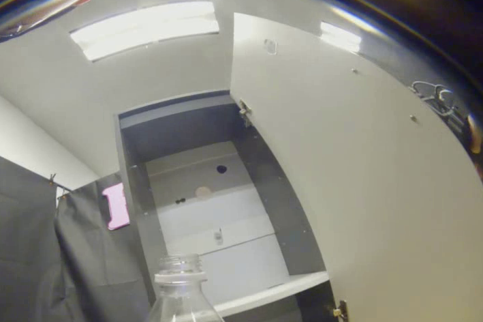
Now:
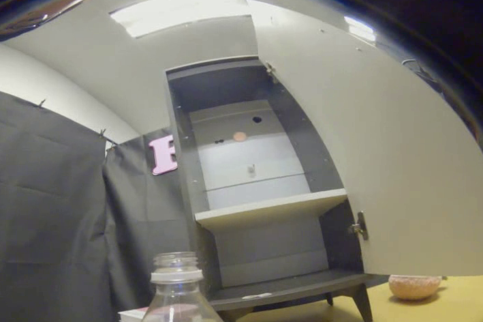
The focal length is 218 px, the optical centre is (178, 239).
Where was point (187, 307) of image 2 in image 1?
moved
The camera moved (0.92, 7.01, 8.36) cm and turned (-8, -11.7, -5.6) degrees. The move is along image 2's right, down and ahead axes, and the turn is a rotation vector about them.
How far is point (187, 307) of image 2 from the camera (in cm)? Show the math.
Same point in image 1: it moved, so can't triangulate
Estimated depth ≈ 11.1 cm
